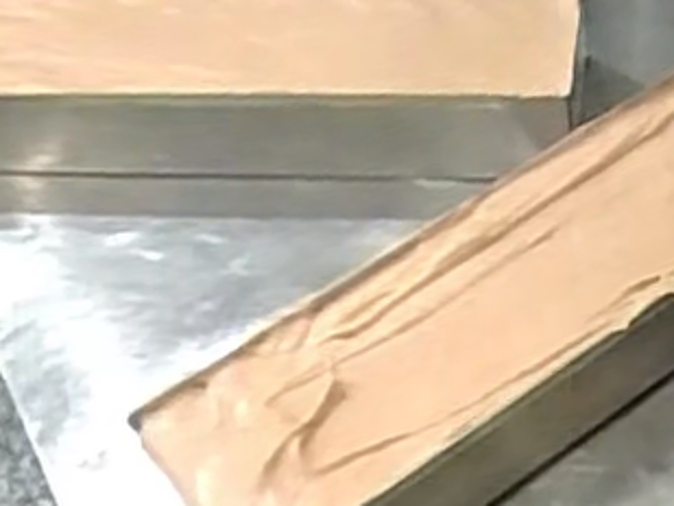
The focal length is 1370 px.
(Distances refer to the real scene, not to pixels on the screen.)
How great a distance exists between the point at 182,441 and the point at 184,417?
0.041 ft

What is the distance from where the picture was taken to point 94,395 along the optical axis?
657 mm

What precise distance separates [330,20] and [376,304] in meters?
0.210

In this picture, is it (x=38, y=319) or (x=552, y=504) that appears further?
(x=38, y=319)

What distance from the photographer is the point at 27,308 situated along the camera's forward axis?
28.04 inches

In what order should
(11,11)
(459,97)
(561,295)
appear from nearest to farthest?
(561,295)
(459,97)
(11,11)

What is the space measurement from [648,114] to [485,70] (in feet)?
0.274

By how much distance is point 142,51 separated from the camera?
754 millimetres

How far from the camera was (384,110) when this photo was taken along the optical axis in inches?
26.91

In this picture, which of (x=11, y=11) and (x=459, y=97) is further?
(x=11, y=11)

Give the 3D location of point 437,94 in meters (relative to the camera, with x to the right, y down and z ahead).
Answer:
(0.049, -0.077, 0.667)

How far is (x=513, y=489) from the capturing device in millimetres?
590

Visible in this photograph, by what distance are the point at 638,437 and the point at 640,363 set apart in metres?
0.035

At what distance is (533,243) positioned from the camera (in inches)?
23.78

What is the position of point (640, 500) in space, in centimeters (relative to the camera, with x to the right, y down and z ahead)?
(13.0, 10.6, 58.0)

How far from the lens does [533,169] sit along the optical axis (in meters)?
0.626

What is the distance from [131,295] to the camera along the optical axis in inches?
27.56

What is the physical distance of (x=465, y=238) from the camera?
0.606m

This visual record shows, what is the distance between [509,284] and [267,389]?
4.45 inches

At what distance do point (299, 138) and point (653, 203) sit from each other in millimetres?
197

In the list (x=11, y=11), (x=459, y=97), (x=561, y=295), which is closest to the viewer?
(x=561, y=295)

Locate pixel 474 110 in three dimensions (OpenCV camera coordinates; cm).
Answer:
(6.9, -7.1, 67.9)
